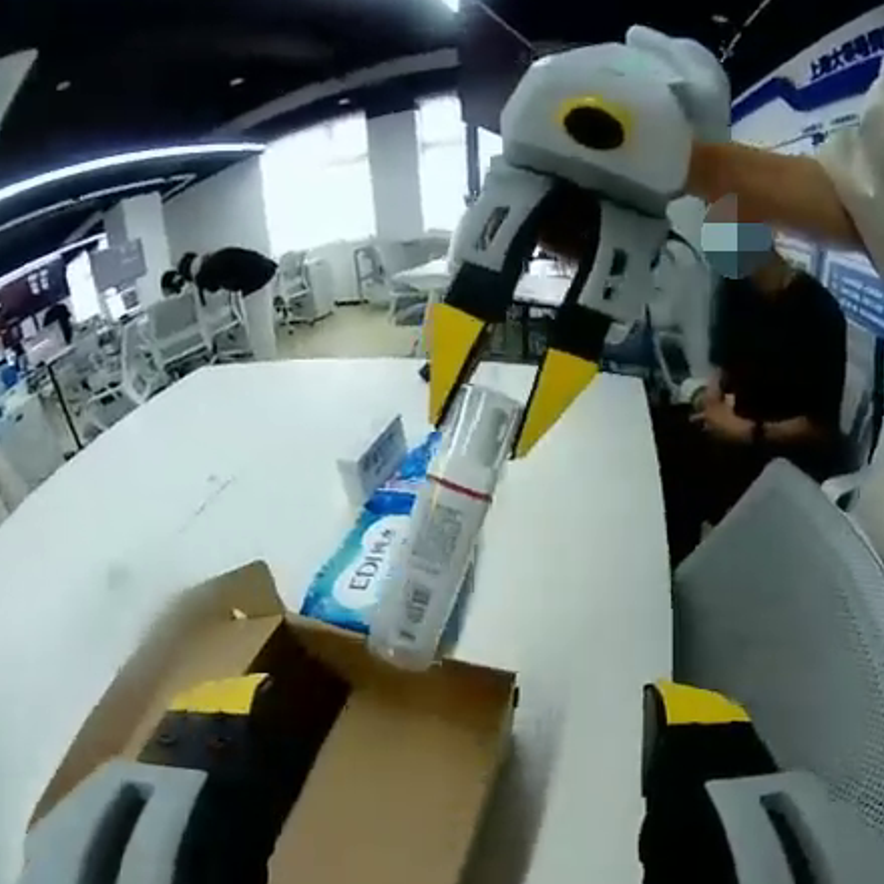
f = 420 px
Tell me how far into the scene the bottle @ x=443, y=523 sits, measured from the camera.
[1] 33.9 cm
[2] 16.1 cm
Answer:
[2] 16.1 cm
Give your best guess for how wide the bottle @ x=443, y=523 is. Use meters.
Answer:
0.027 m
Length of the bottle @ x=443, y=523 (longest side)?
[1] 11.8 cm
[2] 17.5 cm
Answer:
[1] 11.8 cm
